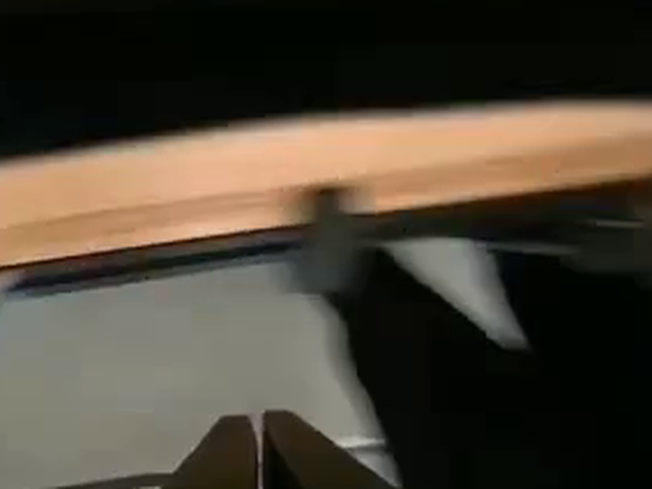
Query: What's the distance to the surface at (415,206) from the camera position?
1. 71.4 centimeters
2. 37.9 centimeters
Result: 2
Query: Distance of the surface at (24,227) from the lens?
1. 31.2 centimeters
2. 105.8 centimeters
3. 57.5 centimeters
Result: 1
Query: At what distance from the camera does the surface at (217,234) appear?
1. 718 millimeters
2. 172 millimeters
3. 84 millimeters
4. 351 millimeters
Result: 4
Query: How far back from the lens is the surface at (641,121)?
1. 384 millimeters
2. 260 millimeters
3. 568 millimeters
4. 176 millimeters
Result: 1
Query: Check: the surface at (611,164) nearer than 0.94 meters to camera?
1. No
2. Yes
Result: 2
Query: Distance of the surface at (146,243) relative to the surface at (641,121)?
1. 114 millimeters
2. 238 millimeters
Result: 2
